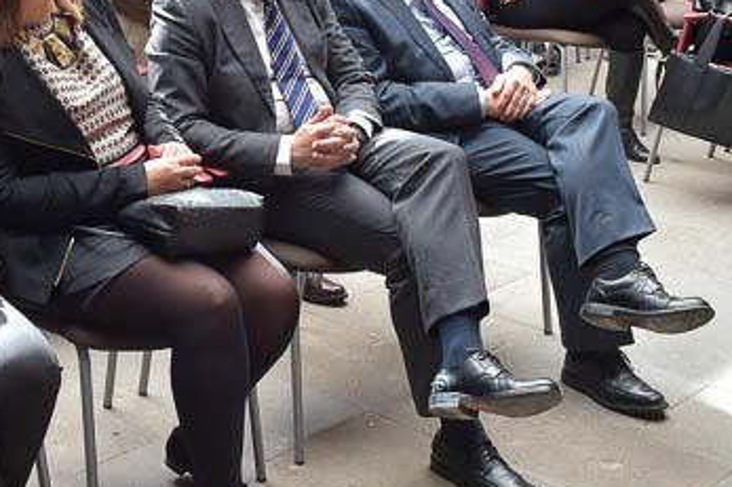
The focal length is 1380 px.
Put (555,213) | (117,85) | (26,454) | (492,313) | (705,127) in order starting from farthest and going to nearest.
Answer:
(705,127) → (492,313) → (555,213) → (117,85) → (26,454)

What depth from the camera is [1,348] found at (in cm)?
222

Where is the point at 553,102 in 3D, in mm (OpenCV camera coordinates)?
(448, -340, 3341)

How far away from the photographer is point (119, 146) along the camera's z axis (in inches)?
106

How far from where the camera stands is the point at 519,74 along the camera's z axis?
3397 millimetres

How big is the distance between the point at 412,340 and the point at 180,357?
0.59 meters

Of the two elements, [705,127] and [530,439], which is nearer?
[530,439]

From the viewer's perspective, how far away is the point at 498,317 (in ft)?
12.8

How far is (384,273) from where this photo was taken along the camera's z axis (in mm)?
2912

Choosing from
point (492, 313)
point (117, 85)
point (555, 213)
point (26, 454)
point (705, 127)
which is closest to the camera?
point (26, 454)

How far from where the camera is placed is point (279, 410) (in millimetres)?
3271

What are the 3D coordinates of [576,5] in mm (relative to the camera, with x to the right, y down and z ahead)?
(753, -855, 4986)

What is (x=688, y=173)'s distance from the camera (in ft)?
17.4

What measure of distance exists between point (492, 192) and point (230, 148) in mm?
711

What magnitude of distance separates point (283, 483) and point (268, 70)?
0.90m

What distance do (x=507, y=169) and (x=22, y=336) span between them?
136cm

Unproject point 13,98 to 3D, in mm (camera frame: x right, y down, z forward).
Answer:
(-655, -270, 2517)

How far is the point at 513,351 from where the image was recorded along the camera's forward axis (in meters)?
3.65

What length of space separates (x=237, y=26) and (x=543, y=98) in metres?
0.84

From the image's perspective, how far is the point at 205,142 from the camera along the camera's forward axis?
2.87 meters

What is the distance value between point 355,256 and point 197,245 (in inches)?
17.8

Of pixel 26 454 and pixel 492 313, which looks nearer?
pixel 26 454

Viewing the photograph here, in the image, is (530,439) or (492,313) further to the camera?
(492,313)
